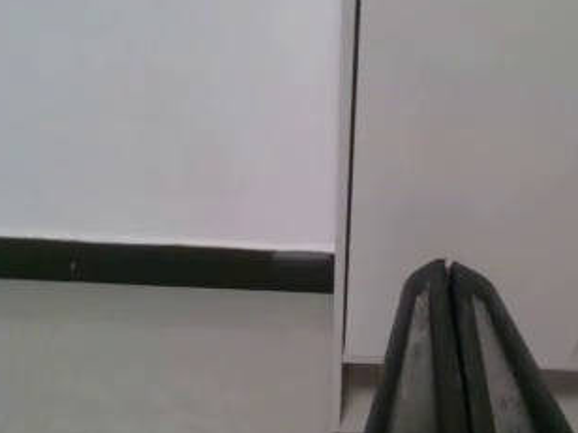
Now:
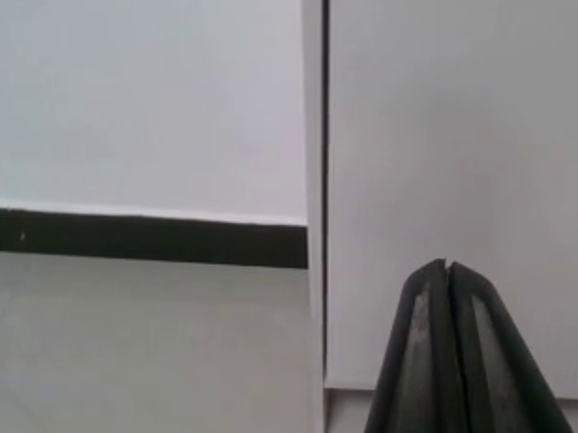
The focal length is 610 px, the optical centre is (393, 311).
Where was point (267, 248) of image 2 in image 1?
[289, 274]
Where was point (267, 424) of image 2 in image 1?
[292, 413]
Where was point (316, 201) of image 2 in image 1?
[351, 185]
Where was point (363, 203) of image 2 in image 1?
[385, 187]
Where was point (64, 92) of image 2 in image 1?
[126, 138]
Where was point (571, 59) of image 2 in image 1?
[530, 74]
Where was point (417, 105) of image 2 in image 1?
[425, 110]
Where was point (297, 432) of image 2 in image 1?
[318, 418]
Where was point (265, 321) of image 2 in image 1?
[285, 331]
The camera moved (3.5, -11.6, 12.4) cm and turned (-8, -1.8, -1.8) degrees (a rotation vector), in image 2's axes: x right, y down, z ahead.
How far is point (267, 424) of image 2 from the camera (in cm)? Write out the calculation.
Same point in image 1: (292, 413)
Lens distortion: small
With the camera's turn undone = (292, 413) rotated by (8, 1.8, 1.8) degrees = (311, 324)
Parallax in y = 324 − 424 = -100 px
Pixels from centre = 324 − 311 = 13 px
Depth = (focal length × move down − pixels from centre × move ahead) / parallax = (610 × (-11.6) − 13 × 12.4) / (-100) = (-7076 − 161.2) / (-100) = -7237.2 / (-100) = 72.4 cm
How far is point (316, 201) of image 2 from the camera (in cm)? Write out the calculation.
Same point in image 1: (351, 185)
Lens distortion: small
With the camera's turn undone = (351, 185) rotated by (8, 1.8, 1.8) degrees = (374, 92)
Parallax in y = 92 − 201 = -109 px
Pixels from centre = 92 − 311 = -219 px
Depth = (focal length × move down − pixels from centre × move ahead) / parallax = (610 × (-11.6) − (-219) × 12.4) / (-109) = (-7076 − (-2715.6)) / (-109) = -4360.4 / (-109) = 40.0 cm
